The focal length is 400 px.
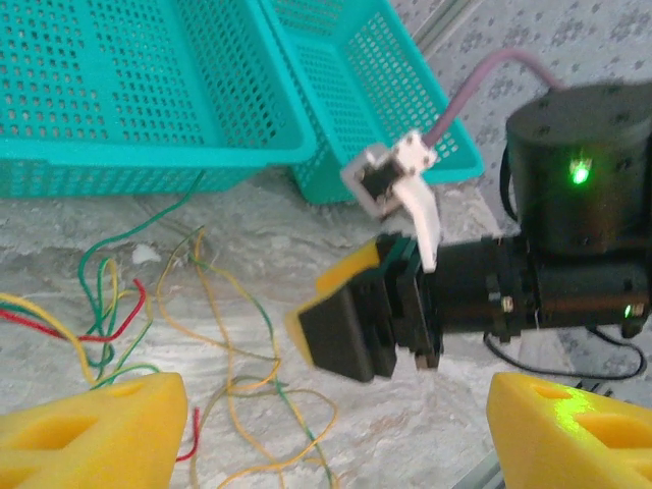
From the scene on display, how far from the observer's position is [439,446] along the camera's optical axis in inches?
16.08

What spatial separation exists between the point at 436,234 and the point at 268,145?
0.20 metres

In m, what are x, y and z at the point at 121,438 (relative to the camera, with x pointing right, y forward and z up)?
(-0.036, 0.068, -0.033)

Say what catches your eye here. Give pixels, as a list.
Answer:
- cables (139, 306)

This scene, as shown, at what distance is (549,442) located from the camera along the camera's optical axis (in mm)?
69

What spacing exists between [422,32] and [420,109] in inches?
14.10

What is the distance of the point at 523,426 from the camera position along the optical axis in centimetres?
7.8

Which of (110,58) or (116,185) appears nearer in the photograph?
(116,185)

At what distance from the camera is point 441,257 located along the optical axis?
0.23m

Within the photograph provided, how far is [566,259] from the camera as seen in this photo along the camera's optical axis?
203 mm

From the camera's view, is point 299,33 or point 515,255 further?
point 299,33

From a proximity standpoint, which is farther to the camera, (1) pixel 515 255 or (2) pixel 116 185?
(2) pixel 116 185

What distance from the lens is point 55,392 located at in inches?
10.02

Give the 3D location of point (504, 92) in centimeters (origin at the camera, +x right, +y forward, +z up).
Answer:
(32.4, 74.0, 28.5)

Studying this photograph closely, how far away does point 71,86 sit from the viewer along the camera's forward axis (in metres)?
0.35

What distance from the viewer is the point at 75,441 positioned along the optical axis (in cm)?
6.2

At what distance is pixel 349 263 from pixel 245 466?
17.1cm
